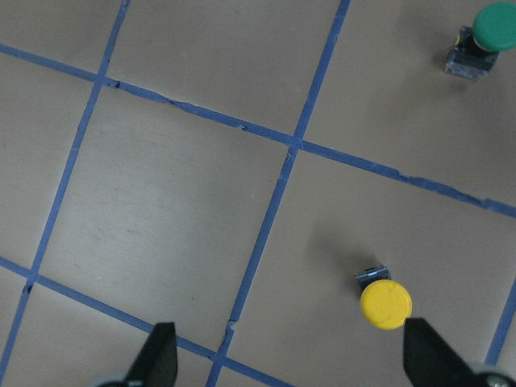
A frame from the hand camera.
Q1. gap between jaw tips and the cap @ (385,301)?
A: 8 centimeters
B: 4 centimeters
C: 16 centimeters
A1. C

